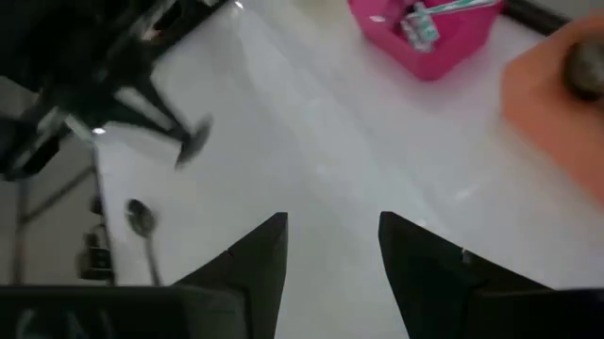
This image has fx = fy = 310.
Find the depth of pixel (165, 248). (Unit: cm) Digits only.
49.0

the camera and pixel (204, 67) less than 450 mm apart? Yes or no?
No

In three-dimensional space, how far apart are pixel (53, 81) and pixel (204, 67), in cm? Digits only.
47.7

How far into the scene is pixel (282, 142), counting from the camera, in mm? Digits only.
485

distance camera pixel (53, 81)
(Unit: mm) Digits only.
199

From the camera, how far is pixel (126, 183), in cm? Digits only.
59.3

